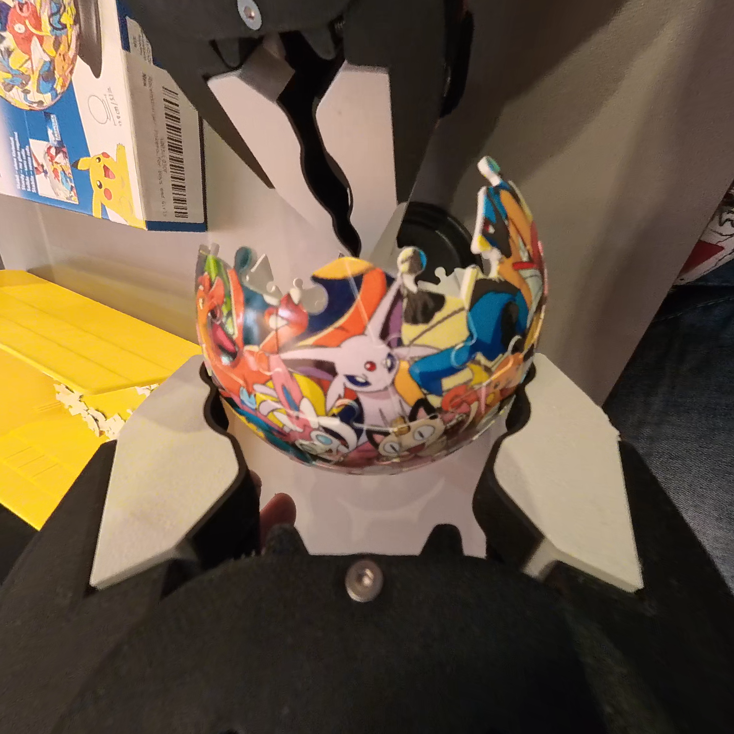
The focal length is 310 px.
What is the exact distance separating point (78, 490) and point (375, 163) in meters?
0.120

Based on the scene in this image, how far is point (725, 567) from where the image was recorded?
0.182 meters

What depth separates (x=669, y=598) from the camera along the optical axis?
5.0cm

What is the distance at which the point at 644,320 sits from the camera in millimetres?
152

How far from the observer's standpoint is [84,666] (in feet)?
0.143

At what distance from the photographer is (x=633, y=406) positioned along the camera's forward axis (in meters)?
0.201

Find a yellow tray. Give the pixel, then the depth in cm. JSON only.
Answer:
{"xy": [71, 357], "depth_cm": 20.0}

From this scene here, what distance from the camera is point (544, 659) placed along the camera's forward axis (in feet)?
0.135

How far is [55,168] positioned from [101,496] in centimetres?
24.0

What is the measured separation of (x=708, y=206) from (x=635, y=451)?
0.432 feet

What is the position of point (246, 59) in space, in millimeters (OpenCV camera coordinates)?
(-36, -91, 91)

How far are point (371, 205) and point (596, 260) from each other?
116 mm

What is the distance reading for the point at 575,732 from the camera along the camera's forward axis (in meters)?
0.036

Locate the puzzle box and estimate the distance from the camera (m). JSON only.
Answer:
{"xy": [99, 119], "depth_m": 0.169}

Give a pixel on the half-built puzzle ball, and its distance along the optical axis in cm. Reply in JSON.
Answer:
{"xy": [369, 357], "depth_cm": 6.5}

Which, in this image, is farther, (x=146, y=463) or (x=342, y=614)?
(x=146, y=463)

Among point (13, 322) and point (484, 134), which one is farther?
point (13, 322)

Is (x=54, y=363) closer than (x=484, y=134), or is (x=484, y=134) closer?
(x=484, y=134)

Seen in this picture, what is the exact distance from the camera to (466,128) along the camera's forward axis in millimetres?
151

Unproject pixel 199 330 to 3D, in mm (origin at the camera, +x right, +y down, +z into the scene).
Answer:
(-47, -10, 87)
